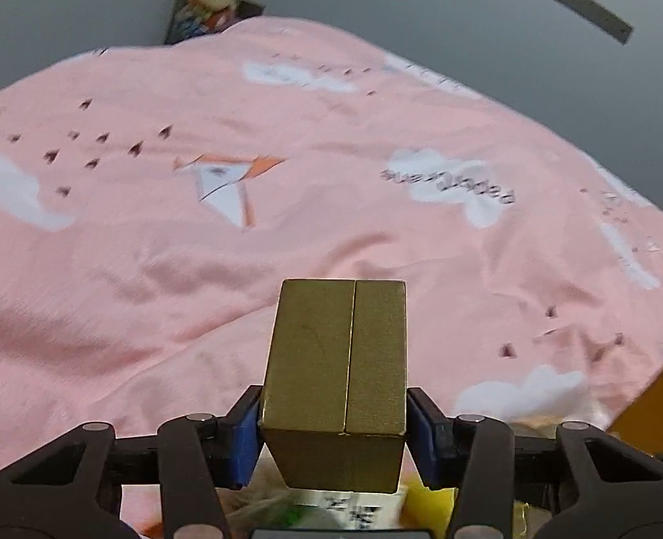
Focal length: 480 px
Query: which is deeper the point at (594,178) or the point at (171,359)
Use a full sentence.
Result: When the point at (594,178) and the point at (171,359) are compared by camera distance, the farther is the point at (594,178).
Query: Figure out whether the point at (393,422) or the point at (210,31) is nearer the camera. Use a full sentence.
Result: Of the two, the point at (210,31) and the point at (393,422), the one nearest the camera is the point at (393,422).
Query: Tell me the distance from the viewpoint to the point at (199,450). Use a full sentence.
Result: The camera sees the point at (199,450) at a depth of 8.8 centimetres.
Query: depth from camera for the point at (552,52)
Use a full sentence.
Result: The distance from the camera to the point at (552,52) is 173.4 centimetres.
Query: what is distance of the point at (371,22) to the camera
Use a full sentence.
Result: The point at (371,22) lies at roughly 184.5 centimetres from the camera.
